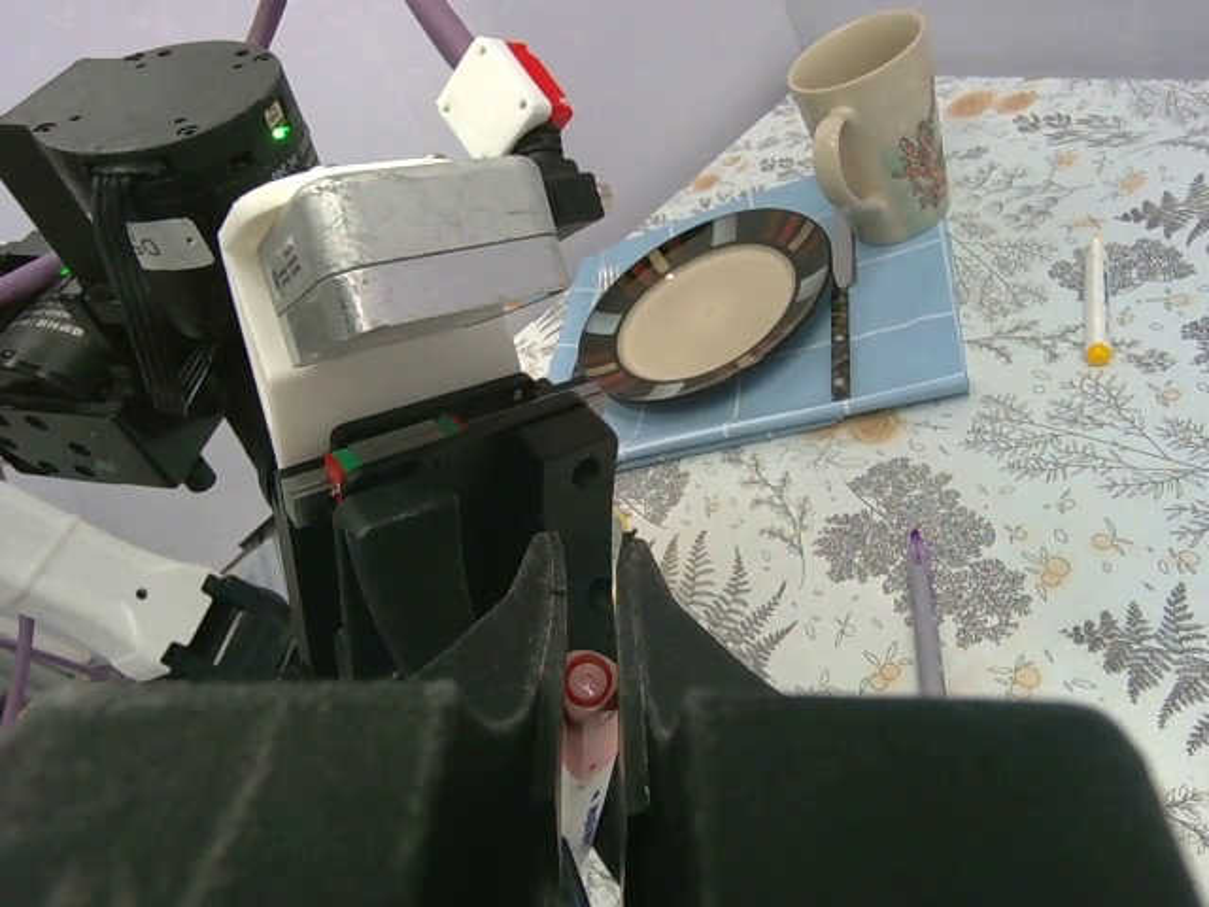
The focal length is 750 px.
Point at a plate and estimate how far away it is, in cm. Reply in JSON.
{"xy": [707, 303], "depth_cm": 60.6}
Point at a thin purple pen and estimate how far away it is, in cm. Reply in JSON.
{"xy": [930, 662], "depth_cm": 35.3}
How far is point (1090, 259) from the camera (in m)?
0.45
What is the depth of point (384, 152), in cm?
68.6
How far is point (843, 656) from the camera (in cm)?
38.1
